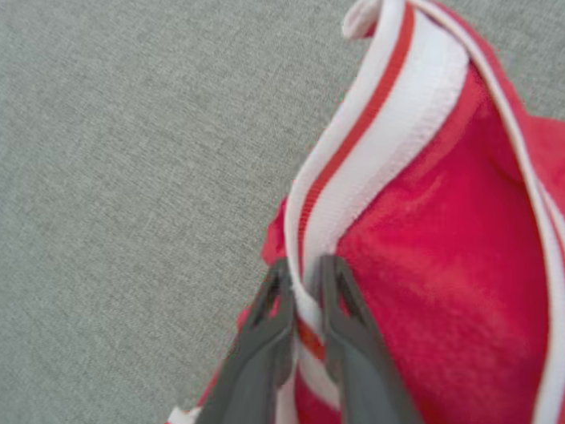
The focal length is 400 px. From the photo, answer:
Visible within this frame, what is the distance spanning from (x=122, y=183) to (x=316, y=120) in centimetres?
8.5

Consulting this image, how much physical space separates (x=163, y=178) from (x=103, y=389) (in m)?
0.09

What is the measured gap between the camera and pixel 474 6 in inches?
5.70

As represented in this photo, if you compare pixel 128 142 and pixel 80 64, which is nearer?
pixel 128 142

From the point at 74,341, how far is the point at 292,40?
5.90 inches

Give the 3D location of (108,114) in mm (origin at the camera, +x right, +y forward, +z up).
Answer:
(-77, 179, 43)

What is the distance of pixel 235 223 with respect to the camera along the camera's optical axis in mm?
146

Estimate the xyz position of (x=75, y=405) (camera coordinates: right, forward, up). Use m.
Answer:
(-0.083, 0.154, -0.077)

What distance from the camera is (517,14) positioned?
0.14 meters

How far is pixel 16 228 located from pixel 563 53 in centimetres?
23.0

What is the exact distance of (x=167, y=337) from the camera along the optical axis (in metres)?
0.14

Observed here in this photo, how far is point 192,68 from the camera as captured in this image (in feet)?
0.56

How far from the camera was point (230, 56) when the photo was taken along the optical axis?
0.17 m

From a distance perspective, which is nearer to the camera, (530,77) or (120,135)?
(530,77)

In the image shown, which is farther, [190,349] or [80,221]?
[80,221]

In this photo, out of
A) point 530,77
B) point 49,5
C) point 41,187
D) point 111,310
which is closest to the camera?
point 530,77

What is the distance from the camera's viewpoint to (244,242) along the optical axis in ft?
0.47

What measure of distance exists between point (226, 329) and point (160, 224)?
49 millimetres

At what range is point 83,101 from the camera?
186mm

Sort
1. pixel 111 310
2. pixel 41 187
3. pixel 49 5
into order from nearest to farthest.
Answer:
pixel 111 310, pixel 41 187, pixel 49 5

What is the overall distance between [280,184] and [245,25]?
0.07 meters

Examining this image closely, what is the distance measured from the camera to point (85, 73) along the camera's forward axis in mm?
191

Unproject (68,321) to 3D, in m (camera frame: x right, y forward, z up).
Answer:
(-0.088, 0.161, -0.045)
